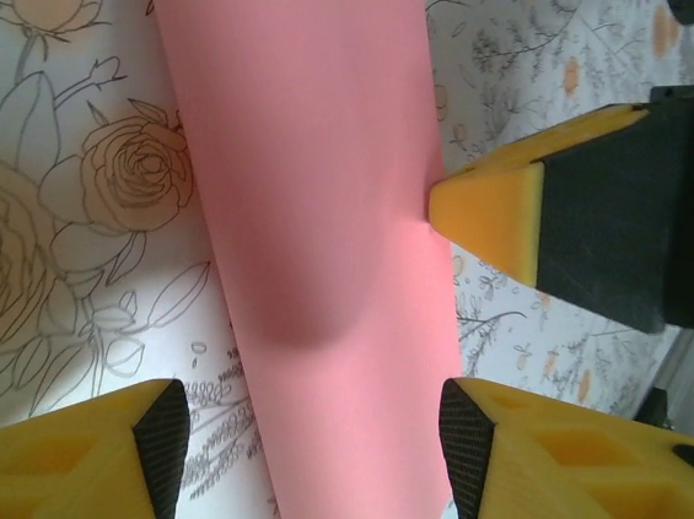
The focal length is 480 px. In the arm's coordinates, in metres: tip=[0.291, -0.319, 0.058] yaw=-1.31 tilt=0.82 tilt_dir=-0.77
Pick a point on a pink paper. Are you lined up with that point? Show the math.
Pink paper: pixel (354, 378)
Spot straight below the gripper: (207, 350)
Gap right in the image ≈ 0.034 m
Gap up in the image ≈ -0.011 m
Image right, in the arm's axes = (cos(yaw), sin(yaw)) = (cos(-1.31), sin(-1.31)) = (0.258, -0.966)
Image up, in the arm's axes = (-sin(yaw), cos(yaw)) = (0.966, 0.258)
Move = gap right × image right + gap up × image up = 0.034 × (0.258, -0.966) + (-0.011) × (0.966, 0.258) = (-0.002, -0.036) m
New position = tip + move = (0.291, -0.319) + (-0.002, -0.036) = (0.289, -0.355) m
Length of the move = √((-0.002)² + (-0.036)²) = 0.036 m
Lined up (within 0.02 m)? 0.036 ≥ 0.02, so no
